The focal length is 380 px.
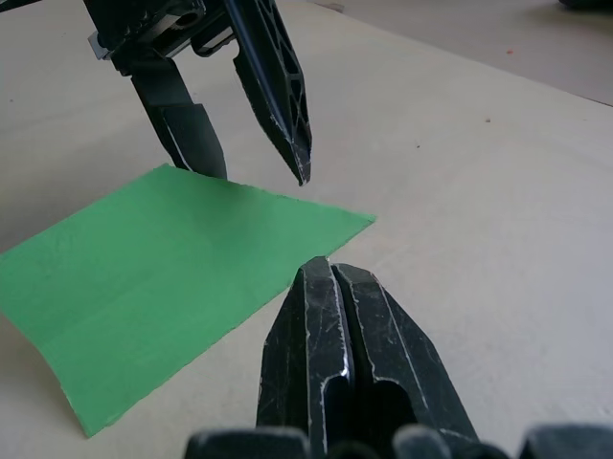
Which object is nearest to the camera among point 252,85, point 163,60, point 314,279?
point 314,279

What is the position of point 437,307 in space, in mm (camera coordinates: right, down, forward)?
(52, 32, 149)

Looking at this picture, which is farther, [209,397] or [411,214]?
[411,214]

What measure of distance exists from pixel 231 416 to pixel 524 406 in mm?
97

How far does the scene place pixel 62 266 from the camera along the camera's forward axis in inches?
5.18

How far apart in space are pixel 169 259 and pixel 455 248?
0.120 metres

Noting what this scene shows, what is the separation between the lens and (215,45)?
16.0cm

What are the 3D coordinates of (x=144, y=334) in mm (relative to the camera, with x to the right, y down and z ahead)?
(-62, 41, 141)

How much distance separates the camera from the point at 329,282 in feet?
0.252

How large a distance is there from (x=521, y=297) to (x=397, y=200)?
69mm

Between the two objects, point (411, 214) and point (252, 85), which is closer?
point (252, 85)

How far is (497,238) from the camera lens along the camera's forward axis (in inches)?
6.54

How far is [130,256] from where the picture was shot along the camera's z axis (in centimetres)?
13.9

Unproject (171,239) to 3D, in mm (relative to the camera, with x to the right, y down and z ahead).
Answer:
(-52, 5, 144)

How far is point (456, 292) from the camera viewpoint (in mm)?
152

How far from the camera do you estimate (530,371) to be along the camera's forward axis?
0.417 feet

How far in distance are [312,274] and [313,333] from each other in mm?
17

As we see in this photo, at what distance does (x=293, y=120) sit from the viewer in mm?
128

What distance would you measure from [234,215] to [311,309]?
0.089 m

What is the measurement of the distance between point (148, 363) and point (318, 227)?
3.42 inches

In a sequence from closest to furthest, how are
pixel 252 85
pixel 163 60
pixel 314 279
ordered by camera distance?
1. pixel 314 279
2. pixel 252 85
3. pixel 163 60

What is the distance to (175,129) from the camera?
15.2 centimetres
